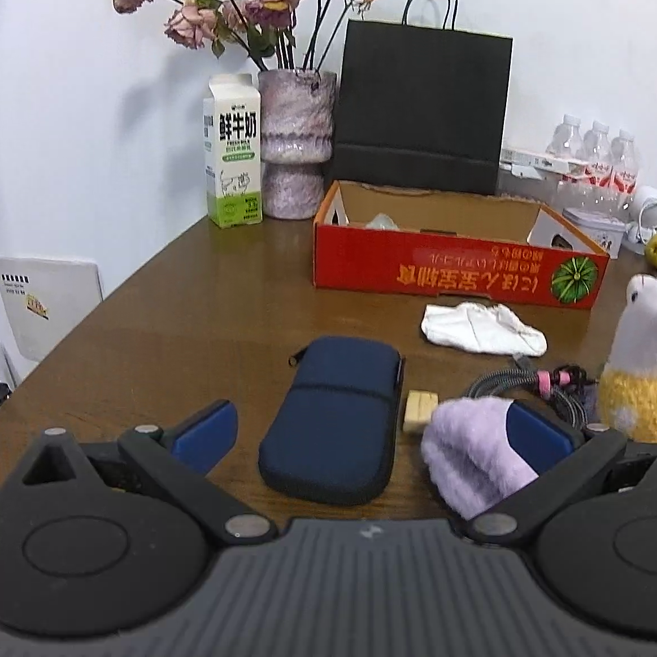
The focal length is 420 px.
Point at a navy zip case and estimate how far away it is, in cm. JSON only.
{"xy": [335, 414], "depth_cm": 23.9}
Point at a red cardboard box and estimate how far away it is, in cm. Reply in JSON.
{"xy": [460, 270], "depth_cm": 43.0}
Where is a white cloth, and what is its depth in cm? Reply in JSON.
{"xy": [482, 330], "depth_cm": 37.1}
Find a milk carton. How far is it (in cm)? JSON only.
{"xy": [234, 155], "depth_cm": 56.9}
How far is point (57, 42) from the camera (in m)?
0.590
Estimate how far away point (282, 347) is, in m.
0.343
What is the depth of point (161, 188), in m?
0.748
